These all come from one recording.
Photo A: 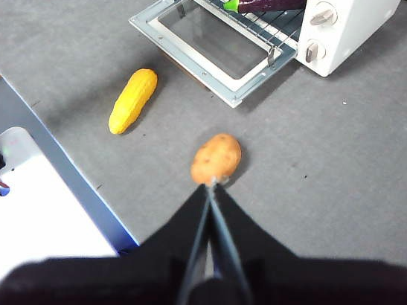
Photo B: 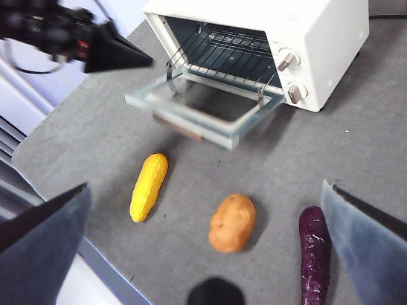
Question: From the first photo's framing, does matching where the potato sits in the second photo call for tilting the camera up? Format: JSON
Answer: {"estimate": "yes"}

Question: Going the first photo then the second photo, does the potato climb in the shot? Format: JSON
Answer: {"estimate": "no"}

